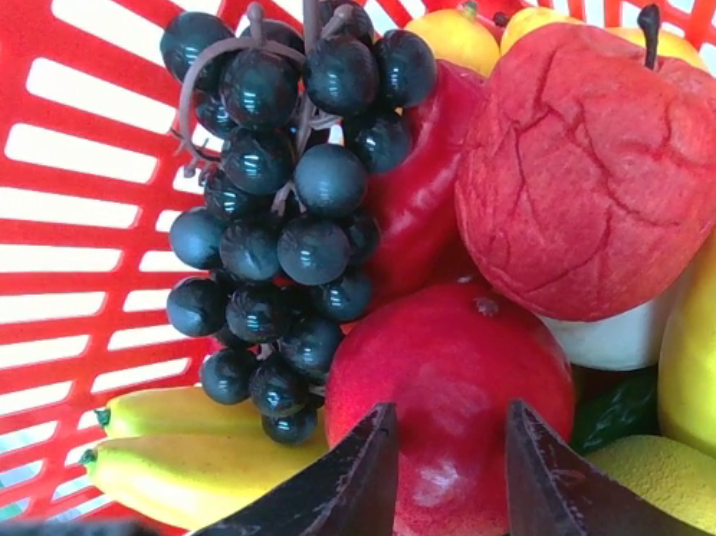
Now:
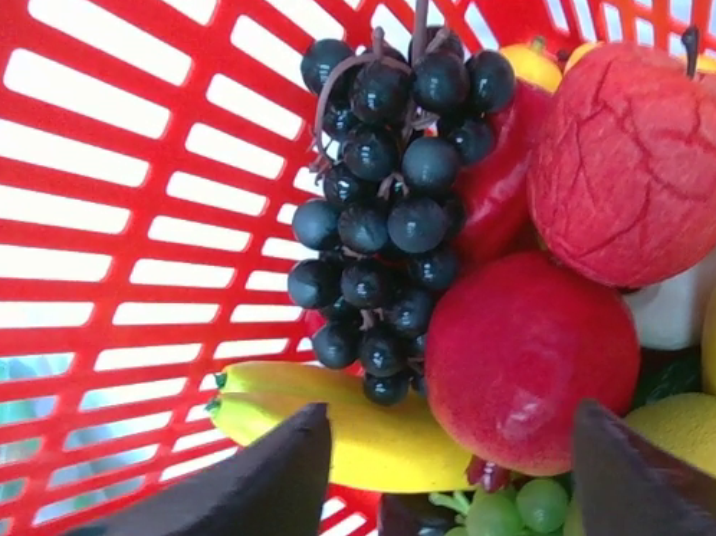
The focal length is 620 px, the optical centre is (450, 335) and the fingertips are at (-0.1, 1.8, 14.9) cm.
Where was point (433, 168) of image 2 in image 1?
[332, 186]
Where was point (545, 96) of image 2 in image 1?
[476, 85]
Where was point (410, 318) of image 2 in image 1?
[312, 354]
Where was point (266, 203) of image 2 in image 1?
[139, 211]
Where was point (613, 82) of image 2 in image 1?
[559, 80]
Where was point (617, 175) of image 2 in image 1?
[569, 198]
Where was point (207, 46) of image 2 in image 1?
[17, 23]
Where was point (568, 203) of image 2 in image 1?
[509, 230]
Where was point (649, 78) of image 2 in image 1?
[604, 74]
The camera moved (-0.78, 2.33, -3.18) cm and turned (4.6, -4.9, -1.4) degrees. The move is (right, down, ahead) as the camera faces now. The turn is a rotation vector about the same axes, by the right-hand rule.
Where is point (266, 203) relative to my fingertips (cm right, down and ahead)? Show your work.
Match in image 1: (139, 211)
Lens distortion: small
Corrected for the turn = (139, 211) rotated by (-4.6, 4.9, 1.4) degrees = (209, 259)
Shift in x = 209 - 266 = -57 px
Pixels from centre = 209 - 450 = -241 px
Depth = (focal length · move right - pixels from centre · move ahead) / shift = (620 · (-0.78) - (-241) · (-3.18)) / (-57) = (-483.6 - 766.38) / (-57) = -1249.98 / (-57) = 21.9 cm
Right of the camera = (x - centre x) · depth / focal length = (266 - 450) · 21.9 / 620 = -6.5 cm
Down from the camera = (y - centre y) · depth / focal length = (203 - 335) · 21.9 / 620 = -4.7 cm
Offset = (right, down, depth) - fingertips = (-6.5, -4.7, 21.9) - (-0.1, 1.8, 14.9) = (-6.4, -6.5, 7.0) cm
Between the fingers? no
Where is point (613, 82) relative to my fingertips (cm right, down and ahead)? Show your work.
Match in image 1: (559, 80)
Lens distortion: small
Corrected for the turn = (559, 80) rotated by (-4.6, 4.9, 1.4) degrees = (616, 136)
Shift in y = 136 - 82 = 54 px
Pixels from centre = 136 - 335 = -199 px
Depth = (focal length · move down - pixels from centre · move ahead) / shift = (620 · 2.33 - (-199) · (-3.18)) / 54 = (1444.6 - 632.82) / 54 = 811.78 / 54 = 15.0 cm
Right of the camera = (x - centre x) · depth / focal length = (613 - 450) · 15.0 / 620 = 3.9 cm
Down from the camera = (y - centre y) · depth / focal length = (82 - 335) · 15.0 / 620 = -6.1 cm
Offset = (right, down, depth) - fingertips = (3.9, -6.1, 15.0) - (-0.1, 1.8, 14.9) = (4.0, -7.9, 0.1) cm
Between the fingers? no
